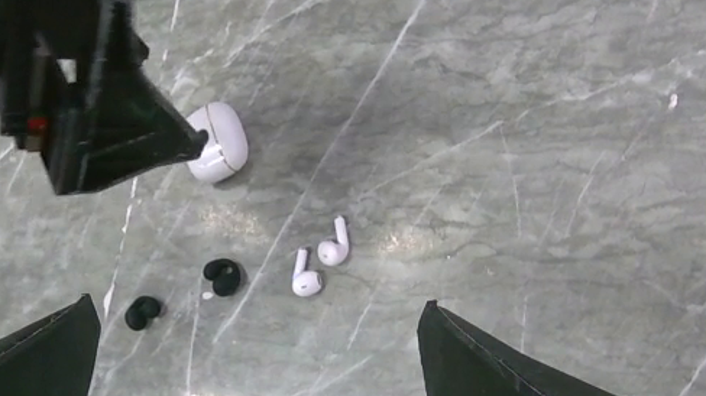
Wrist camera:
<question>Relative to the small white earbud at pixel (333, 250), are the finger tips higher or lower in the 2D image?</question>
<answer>lower</answer>
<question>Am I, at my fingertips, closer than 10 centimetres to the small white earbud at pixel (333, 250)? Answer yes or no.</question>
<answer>no</answer>
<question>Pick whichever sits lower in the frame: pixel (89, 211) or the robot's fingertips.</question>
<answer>the robot's fingertips</answer>
